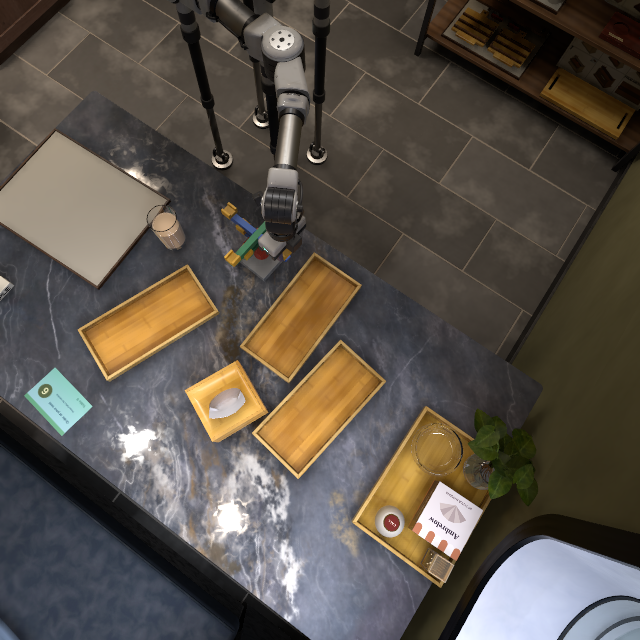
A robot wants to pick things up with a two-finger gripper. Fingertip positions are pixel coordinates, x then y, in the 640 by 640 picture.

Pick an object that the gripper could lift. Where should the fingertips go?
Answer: [[381, 538], [396, 503]]

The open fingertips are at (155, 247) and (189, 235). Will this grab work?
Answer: No

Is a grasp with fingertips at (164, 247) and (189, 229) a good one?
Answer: No

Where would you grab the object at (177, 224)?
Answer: [[155, 240], [184, 225]]

